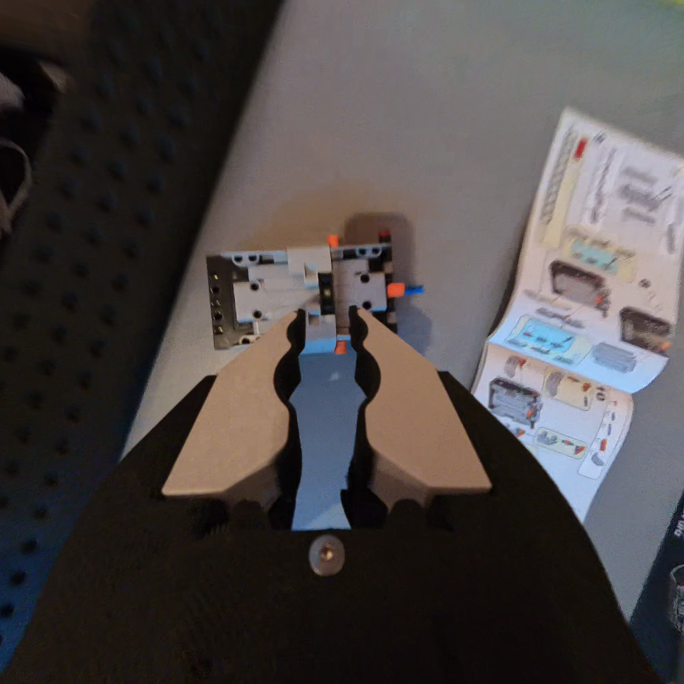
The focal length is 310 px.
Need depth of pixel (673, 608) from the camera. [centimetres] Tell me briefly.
The range from the camera to pixel (673, 608) is 23.8 centimetres.
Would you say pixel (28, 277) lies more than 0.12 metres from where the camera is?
yes
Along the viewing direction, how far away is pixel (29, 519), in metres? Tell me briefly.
Pixel (29, 519) lies at roughly 0.187 metres from the camera.
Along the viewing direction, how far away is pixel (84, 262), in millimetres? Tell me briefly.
Pixel (84, 262) lies at roughly 184 millimetres from the camera.
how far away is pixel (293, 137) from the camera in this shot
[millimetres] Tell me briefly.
Pixel (293, 137) sits 214 millimetres from the camera.
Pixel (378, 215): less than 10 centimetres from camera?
no
